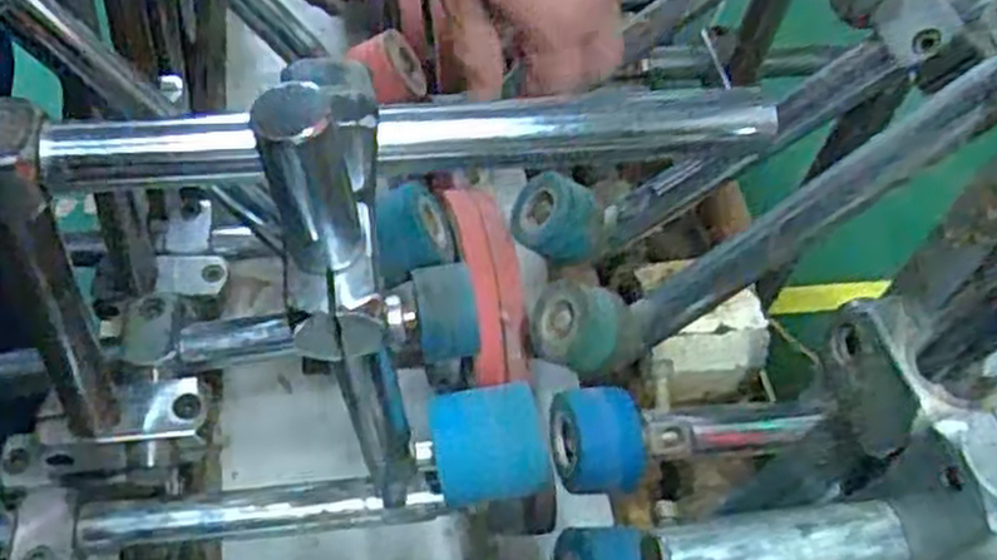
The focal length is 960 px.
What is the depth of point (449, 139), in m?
0.33
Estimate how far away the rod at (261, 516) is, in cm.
49.2
